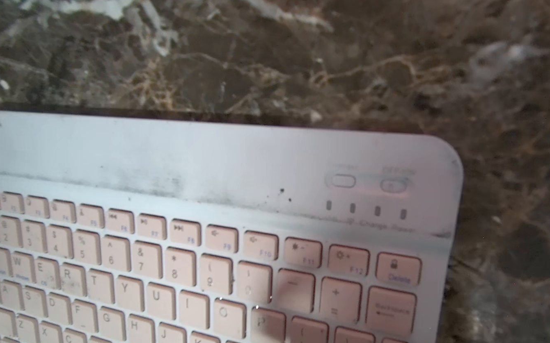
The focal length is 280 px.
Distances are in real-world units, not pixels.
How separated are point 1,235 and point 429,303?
195 millimetres

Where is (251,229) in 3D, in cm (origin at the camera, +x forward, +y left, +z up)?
(9.9, 0.8, -2.0)

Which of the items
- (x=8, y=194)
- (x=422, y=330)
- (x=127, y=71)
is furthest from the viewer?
(x=8, y=194)

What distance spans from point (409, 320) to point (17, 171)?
17.8 cm

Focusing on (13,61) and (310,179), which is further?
(13,61)

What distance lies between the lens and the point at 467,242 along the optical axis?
7.8cm

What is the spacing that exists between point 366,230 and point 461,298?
0.04m

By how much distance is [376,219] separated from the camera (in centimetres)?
8.4

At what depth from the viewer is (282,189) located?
0.10m

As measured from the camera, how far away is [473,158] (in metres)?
0.08

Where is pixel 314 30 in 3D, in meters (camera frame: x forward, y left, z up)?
(0.095, -0.014, 0.043)

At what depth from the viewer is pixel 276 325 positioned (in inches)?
3.75

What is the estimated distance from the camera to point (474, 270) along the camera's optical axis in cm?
7.7

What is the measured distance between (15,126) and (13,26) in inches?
1.62

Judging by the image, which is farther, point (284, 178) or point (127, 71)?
point (127, 71)

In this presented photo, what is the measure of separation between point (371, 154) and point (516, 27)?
5.0 cm

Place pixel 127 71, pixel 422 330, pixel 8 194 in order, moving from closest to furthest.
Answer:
pixel 422 330, pixel 127 71, pixel 8 194

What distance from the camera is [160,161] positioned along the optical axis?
4.54 inches

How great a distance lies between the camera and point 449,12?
7.9 centimetres

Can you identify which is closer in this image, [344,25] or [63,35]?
[344,25]

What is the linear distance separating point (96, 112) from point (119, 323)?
86mm

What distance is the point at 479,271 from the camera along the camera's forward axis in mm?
77

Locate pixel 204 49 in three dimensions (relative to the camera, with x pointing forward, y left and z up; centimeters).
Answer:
(11.2, 2.5, 4.1)
